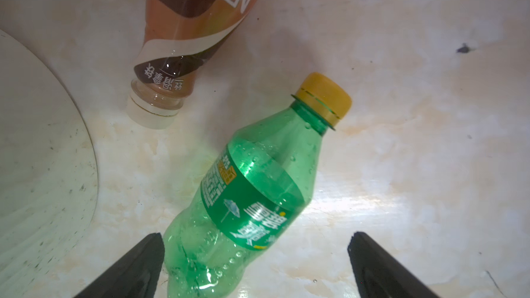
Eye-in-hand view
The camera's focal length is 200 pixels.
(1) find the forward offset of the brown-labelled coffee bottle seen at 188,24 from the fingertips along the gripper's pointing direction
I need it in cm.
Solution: Looks like 5.1 centimetres.
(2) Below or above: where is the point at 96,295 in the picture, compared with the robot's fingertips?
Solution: In the picture, the point at 96,295 is below the robot's fingertips.
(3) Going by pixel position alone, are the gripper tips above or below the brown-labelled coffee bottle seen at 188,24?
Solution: The gripper tips appear below the brown-labelled coffee bottle seen at 188,24 in the photo.
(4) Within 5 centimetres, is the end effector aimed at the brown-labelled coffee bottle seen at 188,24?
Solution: no
